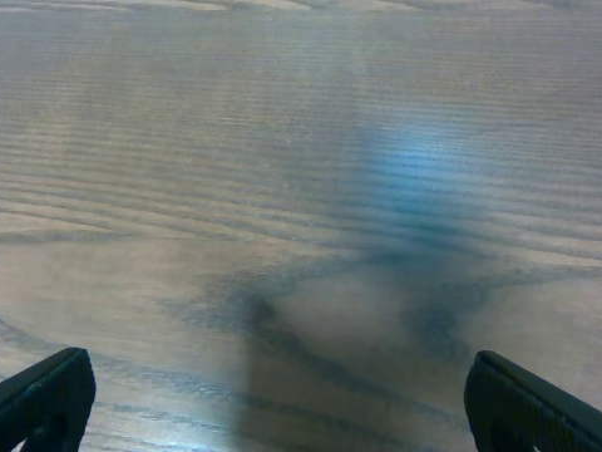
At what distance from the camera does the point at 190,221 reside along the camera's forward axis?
224mm

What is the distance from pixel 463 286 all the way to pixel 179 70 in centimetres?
22.0

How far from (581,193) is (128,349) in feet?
0.807

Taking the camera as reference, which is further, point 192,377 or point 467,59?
point 467,59

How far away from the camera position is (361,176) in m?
0.231

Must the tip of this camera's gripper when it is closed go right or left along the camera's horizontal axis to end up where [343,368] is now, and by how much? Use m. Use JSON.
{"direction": "right", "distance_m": 0.026}

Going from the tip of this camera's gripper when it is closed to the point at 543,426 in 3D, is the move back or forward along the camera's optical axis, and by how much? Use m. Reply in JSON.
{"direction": "back", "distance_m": 0.024}

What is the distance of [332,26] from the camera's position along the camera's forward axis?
0.919 ft

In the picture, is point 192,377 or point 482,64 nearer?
point 192,377

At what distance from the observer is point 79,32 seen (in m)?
0.291

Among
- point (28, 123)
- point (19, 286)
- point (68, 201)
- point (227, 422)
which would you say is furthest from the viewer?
point (28, 123)

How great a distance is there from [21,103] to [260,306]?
0.220m

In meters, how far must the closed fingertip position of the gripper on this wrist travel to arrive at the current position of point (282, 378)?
0.101

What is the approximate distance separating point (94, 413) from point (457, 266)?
0.189m

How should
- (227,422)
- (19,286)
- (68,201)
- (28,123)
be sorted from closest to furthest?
(227,422) < (19,286) < (68,201) < (28,123)

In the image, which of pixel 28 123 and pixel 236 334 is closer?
pixel 236 334

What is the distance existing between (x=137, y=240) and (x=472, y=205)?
7.16 inches

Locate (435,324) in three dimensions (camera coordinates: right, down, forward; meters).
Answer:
(0.063, 0.047, 0.196)

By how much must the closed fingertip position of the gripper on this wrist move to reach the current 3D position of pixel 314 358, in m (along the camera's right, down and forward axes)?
(0.013, 0.028, 0.097)

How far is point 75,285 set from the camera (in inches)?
8.29

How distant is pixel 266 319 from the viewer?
0.657ft

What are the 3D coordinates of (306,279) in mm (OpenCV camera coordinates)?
(2, 27, 208)

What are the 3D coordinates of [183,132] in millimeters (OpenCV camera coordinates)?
(-73, -58, 249)

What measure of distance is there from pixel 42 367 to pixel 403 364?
0.153 metres

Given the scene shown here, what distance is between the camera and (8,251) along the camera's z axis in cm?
22.0

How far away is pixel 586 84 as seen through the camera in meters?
0.250

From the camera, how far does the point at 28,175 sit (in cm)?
24.1
